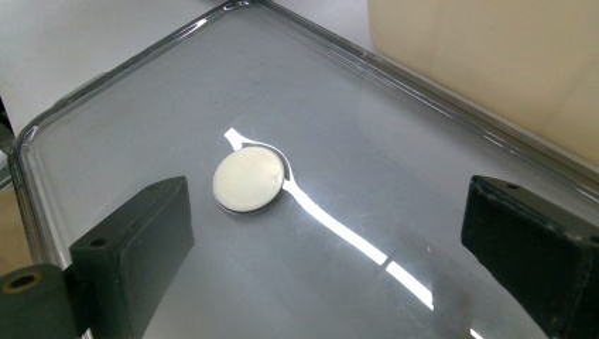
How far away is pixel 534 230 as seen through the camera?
0.067 metres

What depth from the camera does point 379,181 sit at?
14.1 cm

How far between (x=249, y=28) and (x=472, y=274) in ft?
0.671

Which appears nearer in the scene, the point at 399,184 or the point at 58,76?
the point at 399,184

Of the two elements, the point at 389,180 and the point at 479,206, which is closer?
the point at 479,206

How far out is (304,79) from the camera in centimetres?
18.5

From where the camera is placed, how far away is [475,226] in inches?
3.36

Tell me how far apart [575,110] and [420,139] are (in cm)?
5.7

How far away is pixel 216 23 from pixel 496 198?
0.227 m

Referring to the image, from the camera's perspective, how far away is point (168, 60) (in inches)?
8.66

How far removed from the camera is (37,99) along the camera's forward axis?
224 millimetres

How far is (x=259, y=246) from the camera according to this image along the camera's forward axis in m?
0.135

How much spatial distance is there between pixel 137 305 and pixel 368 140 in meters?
0.121

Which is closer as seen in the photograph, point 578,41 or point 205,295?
point 578,41

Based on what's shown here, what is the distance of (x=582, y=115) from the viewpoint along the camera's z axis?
0.376ft

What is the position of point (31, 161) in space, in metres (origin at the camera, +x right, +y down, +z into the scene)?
(-0.166, -0.004, 0.189)

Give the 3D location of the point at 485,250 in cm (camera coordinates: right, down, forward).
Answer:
(5.1, 2.2, 8.3)

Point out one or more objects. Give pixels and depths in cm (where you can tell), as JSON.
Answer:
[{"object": "small white disc", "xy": [249, 177], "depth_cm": 14.7}, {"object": "clear tray", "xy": [424, 175]}]
